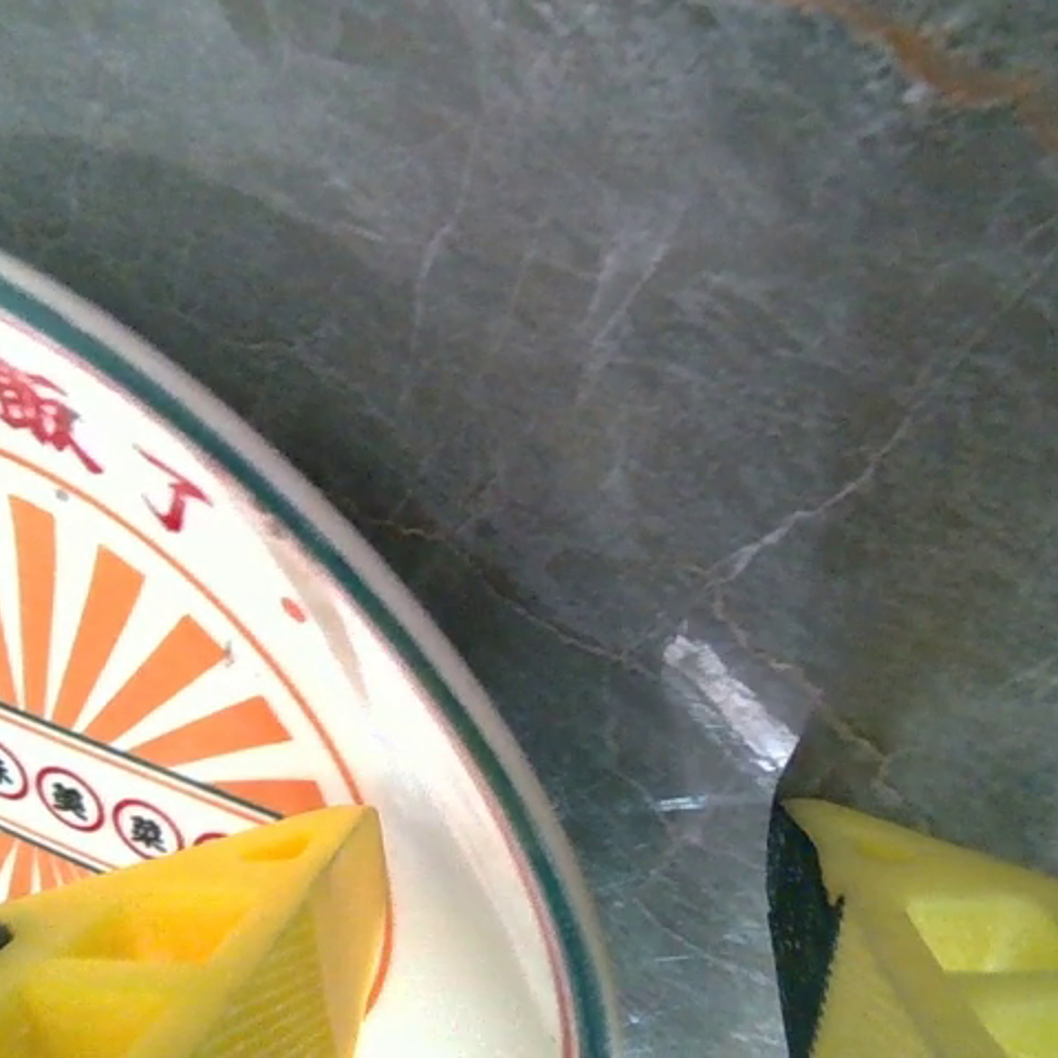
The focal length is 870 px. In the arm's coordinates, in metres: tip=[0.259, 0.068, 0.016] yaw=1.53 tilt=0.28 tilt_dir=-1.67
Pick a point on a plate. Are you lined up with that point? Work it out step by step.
Plate: pixel (135, 651)
Spot straight below the gripper: (564, 851)
Gap right in the picture ~ -0.053 m
Gap up in the picture ~ 0.017 m
Picture right, in the arm's axes = (cos(yaw), sin(yaw)) = (cos(1.53), sin(1.53)) = (0.041, 0.999)
Picture up, in the arm's axes = (-sin(yaw), cos(yaw)) = (-0.999, 0.041)
Move = gap right * picture right + gap up * picture up = -0.053 * (0.041, 0.999) + 0.017 * (-0.999, 0.041) = (-0.019, -0.052) m
Target = tip + move = (0.259, 0.068) + (-0.019, -0.052) = (0.240, 0.016) m
Length of the move = sqrt((-0.019)**2 + (-0.052)**2) = 0.055 m
Lined up (within 0.02 m)? 0.055 >= 0.02, so no
